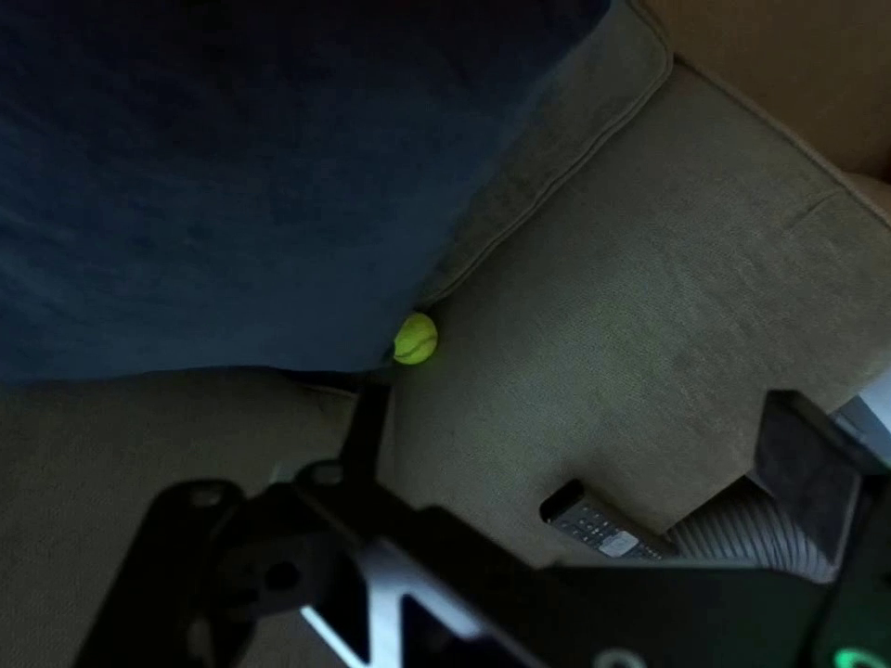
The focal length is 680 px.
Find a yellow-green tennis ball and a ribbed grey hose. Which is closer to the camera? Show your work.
Yellow-green tennis ball: pixel (417, 340), depth ≈ 76.5 cm
Ribbed grey hose: pixel (739, 530), depth ≈ 91.4 cm
Compare the depths: 76.5 < 91.4
Answer: yellow-green tennis ball
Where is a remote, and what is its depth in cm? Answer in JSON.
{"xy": [574, 508], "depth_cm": 64.1}
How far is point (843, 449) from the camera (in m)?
0.13
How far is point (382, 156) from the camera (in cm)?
42.1
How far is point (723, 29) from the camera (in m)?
1.08
